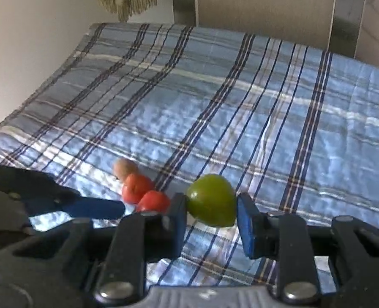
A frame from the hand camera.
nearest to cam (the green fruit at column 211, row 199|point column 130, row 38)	The green fruit at column 211, row 199.
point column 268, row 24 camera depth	55.6 cm.
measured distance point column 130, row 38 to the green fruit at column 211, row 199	47.6 cm.
